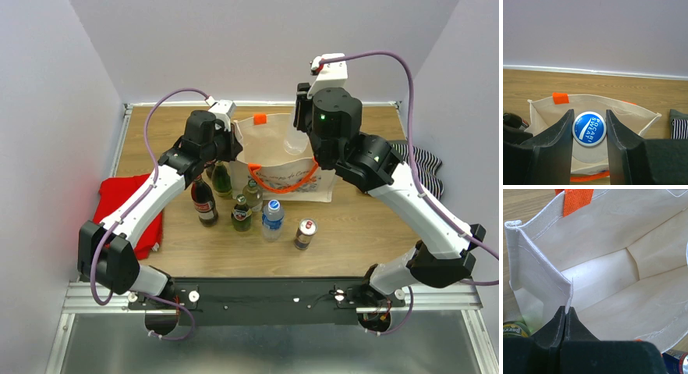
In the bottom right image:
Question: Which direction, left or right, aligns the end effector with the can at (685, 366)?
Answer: For alignment with the can at (685, 366), the direction of travel is right.

